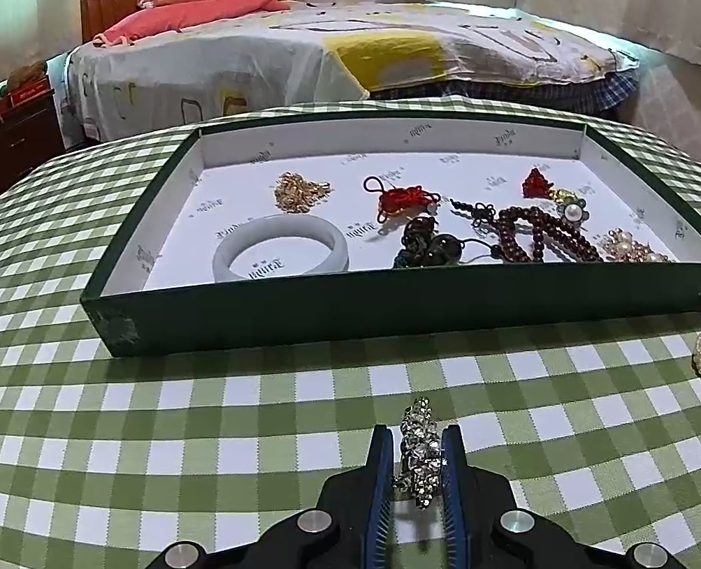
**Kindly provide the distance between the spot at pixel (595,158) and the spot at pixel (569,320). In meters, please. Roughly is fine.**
Just about 0.21m.

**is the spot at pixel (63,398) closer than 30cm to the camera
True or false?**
True.

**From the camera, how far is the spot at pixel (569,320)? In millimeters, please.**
The depth is 181mm.

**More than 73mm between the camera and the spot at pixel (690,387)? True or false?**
True.

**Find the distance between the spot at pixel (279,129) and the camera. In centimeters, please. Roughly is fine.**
Roughly 32cm.

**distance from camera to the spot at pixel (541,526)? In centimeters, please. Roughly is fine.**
Maybe 7cm.

